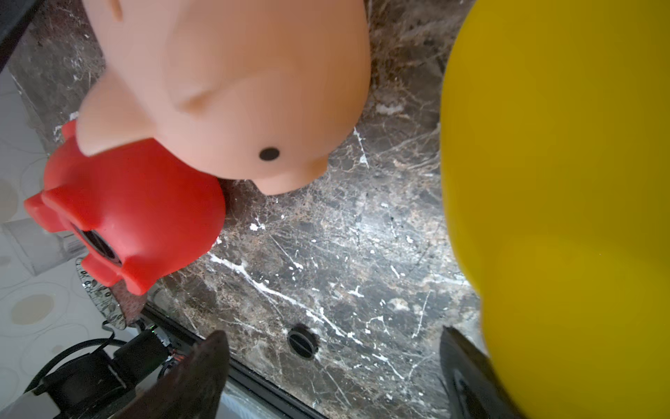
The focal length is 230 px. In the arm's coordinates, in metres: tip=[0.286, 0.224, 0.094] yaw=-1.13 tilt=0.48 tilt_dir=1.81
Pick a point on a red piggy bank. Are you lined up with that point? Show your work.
Red piggy bank: pixel (140, 205)
Where the gripper would land: (390, 244)
Offset right in the picture ~ -0.143 m
Offset up in the picture ~ 0.027 m
Picture right, in the arm's axes = (cos(yaw), sin(yaw)) = (cos(-1.13), sin(-1.13)) = (0.427, -0.904)
Picture up, in the arm's axes = (-sin(yaw), cos(yaw)) = (0.904, 0.427)
Move = offset right * picture right + offset up * picture up = -0.143 * (0.427, -0.904) + 0.027 * (0.904, 0.427) = (-0.037, 0.141) m
Target = tip + move = (0.286, 0.224) + (-0.037, 0.141) = (0.249, 0.365) m
Length of the move = sqrt((-0.037)**2 + 0.141**2) = 0.146 m
Lined up (within 0.02 m)? 0.146 >= 0.02, so no
